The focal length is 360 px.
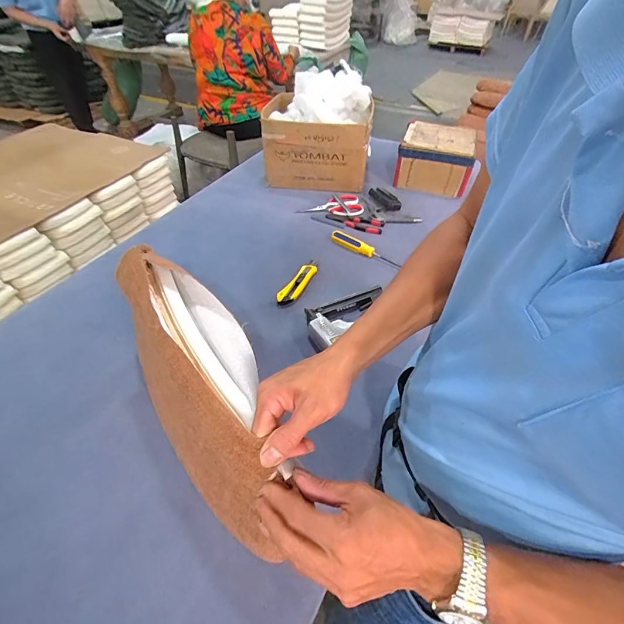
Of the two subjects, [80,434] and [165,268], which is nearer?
[165,268]

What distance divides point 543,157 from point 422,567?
306 millimetres

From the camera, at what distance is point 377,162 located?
116.8 cm

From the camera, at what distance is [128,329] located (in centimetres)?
71.4

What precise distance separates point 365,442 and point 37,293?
150.3 cm

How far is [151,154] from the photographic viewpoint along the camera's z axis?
2055 millimetres

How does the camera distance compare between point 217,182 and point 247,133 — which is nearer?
point 217,182

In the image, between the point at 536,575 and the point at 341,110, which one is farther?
the point at 341,110

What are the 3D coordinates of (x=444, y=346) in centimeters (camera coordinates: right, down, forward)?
(13.0, 3.4, 34.8)

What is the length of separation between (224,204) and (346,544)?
0.941 metres

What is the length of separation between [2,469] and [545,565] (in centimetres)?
66.4

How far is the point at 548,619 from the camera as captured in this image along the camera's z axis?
9.51 inches

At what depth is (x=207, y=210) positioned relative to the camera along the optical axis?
1008mm

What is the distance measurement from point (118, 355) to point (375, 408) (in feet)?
1.579

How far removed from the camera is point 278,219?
973 mm

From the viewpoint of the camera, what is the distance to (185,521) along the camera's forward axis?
18.29 inches

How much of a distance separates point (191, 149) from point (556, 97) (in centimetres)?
227.1

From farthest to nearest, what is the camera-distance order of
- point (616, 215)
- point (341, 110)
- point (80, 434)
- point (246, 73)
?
1. point (246, 73)
2. point (341, 110)
3. point (80, 434)
4. point (616, 215)

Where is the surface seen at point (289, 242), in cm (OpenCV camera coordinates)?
(-5.7, -17.4, 89.3)

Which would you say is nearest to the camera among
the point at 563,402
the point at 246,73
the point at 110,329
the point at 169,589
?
the point at 563,402

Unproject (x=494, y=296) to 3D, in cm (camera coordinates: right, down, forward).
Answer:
(13.7, -1.2, 26.7)

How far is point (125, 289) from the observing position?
47.1cm

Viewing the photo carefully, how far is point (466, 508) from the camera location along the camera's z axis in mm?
327
